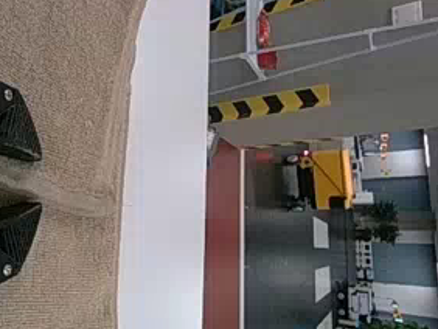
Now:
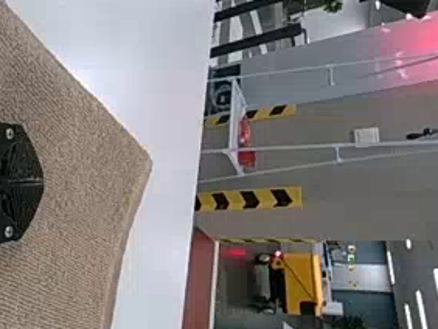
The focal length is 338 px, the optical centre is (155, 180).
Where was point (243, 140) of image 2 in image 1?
[262, 39]
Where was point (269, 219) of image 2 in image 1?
[295, 122]
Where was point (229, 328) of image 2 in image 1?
[258, 228]
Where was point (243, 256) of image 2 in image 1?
[270, 160]
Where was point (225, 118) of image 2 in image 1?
[241, 16]
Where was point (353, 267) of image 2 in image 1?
[385, 155]
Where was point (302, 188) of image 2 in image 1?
[329, 85]
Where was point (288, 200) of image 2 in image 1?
[314, 101]
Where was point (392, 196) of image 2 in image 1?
[432, 81]
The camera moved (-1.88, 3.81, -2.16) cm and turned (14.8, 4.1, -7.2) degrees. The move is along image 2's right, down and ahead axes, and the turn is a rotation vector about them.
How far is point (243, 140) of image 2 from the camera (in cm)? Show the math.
In image 1: (262, 39)
Lens distortion: small
Corrected for the turn = (262, 39) rotated by (-14.8, -4.1, 7.2) degrees = (240, 147)
Parallax in y = 147 − 140 = 7 px, too small to triangulate
Estimated depth ≈ 202.5 cm
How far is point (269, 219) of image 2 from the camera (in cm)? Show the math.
In image 1: (295, 122)
Lens distortion: small
Corrected for the turn = (295, 122) rotated by (-14.8, -4.1, 7.2) degrees = (267, 226)
Parallax in y = 226 − 219 = 7 px, too small to triangulate
Estimated depth ≈ 228.5 cm
